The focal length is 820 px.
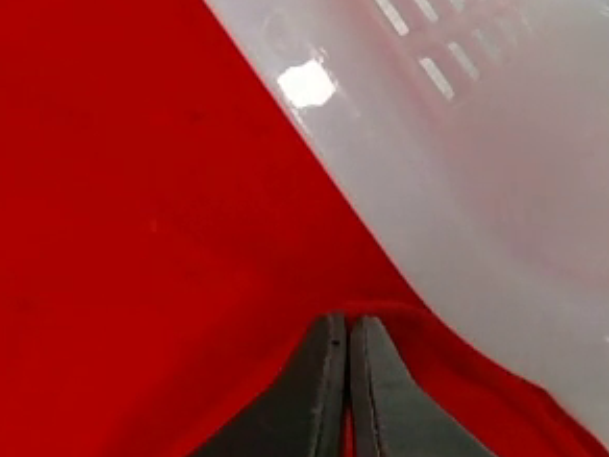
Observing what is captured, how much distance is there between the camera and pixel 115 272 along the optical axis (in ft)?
0.723

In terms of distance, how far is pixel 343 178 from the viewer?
0.304 ft

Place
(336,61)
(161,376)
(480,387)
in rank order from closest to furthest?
(336,61), (480,387), (161,376)

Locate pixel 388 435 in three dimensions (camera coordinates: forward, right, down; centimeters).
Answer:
(9.3, 1.0, 2.3)

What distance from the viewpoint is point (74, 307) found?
0.226 m

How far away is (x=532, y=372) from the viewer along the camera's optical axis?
0.096m

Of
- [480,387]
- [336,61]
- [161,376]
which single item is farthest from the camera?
[161,376]

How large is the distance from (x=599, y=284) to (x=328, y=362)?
43mm

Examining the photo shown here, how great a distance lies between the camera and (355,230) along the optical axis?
20.3cm

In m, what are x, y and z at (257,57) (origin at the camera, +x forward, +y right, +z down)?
(0.091, -0.005, -0.019)

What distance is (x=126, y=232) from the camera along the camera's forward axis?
217 millimetres

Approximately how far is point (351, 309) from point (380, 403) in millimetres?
102

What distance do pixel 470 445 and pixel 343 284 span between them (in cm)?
11.7

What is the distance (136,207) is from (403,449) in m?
0.140

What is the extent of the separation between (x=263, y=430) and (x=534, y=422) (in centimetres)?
12.7

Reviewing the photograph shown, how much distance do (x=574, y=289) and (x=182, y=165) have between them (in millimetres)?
132

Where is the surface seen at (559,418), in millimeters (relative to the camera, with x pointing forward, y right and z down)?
(200, 64, 47)

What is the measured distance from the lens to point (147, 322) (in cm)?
22.2

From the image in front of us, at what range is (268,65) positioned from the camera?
91 millimetres

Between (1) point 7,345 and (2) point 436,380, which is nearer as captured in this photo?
(2) point 436,380

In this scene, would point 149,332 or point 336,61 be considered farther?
point 149,332

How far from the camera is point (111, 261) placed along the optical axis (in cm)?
22.0

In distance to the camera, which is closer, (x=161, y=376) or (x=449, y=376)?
(x=449, y=376)
